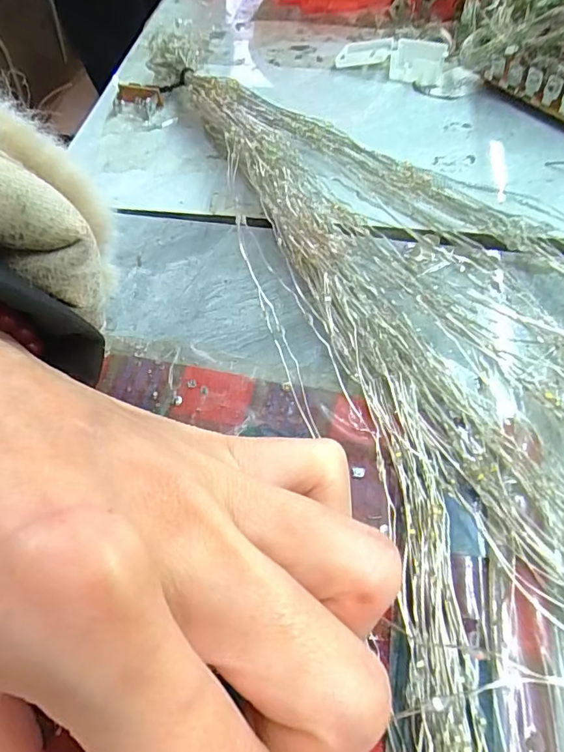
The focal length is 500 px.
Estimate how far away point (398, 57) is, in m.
0.26
